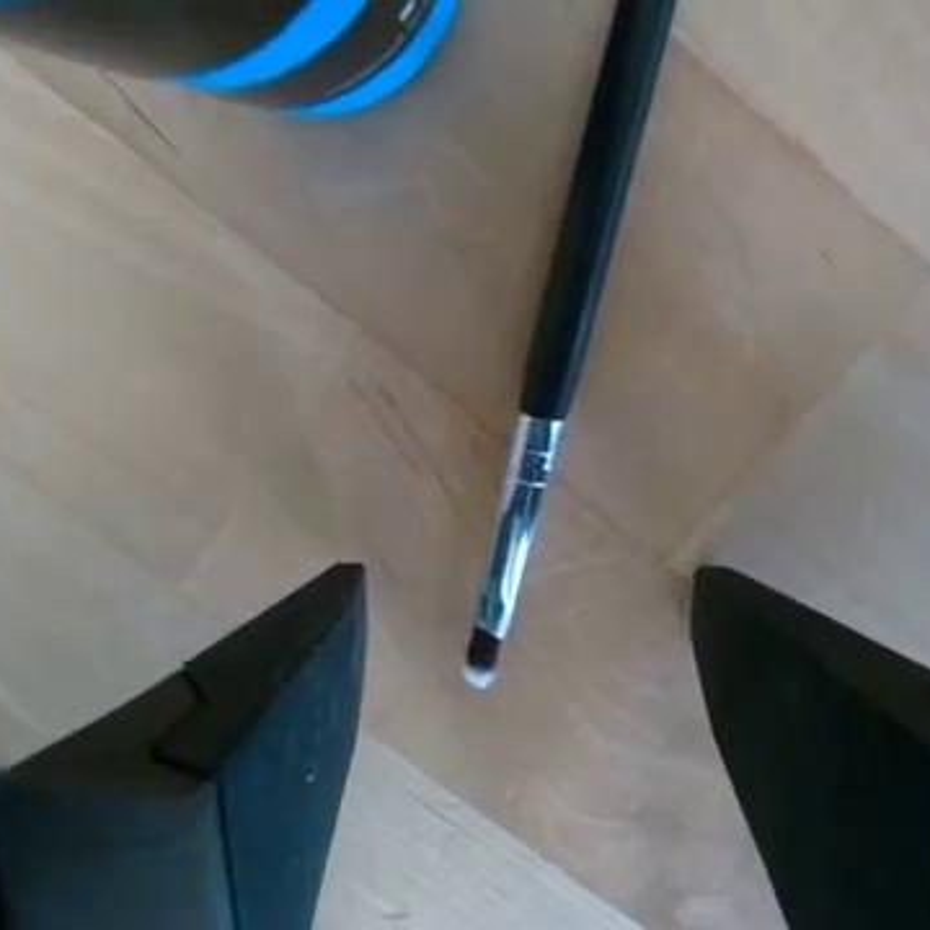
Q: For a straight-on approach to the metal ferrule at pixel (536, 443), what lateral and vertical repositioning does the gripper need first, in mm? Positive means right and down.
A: [-1, -22]
